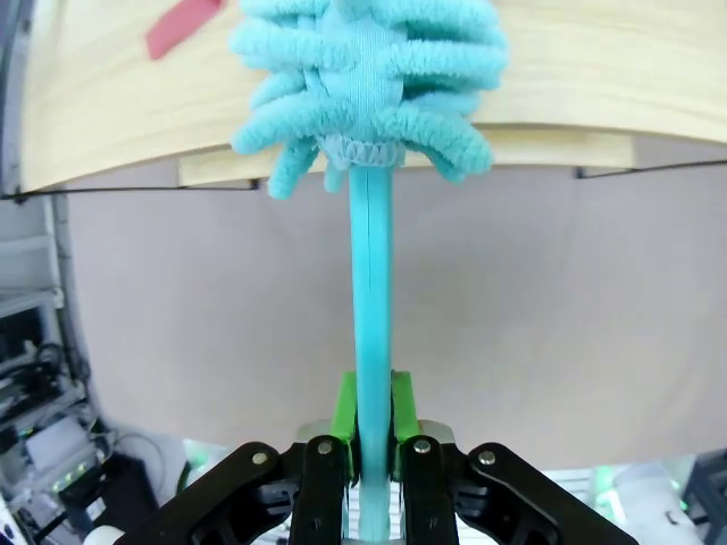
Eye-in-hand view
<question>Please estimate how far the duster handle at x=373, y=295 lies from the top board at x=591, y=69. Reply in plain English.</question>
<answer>Estimated: 0.109 m.</answer>
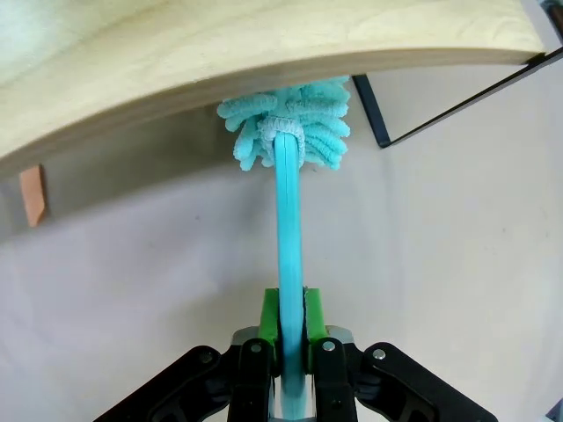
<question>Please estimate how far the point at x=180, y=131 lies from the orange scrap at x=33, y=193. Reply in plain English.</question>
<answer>Estimated: 0.130 m.</answer>
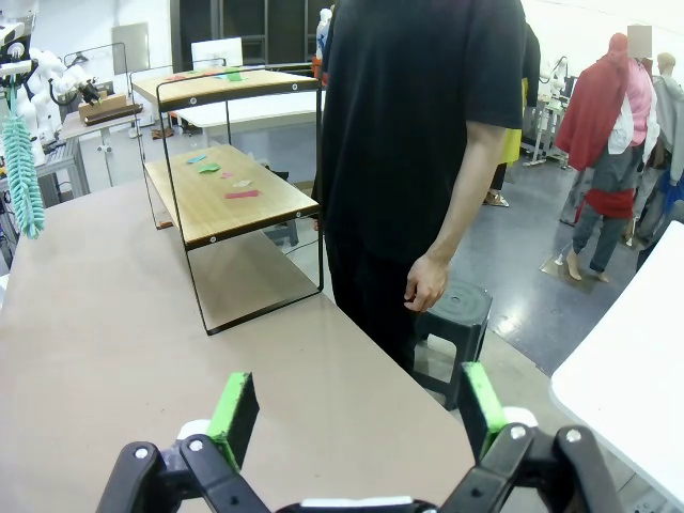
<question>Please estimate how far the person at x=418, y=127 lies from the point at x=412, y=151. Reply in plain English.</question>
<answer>Estimated: 0.045 m.</answer>
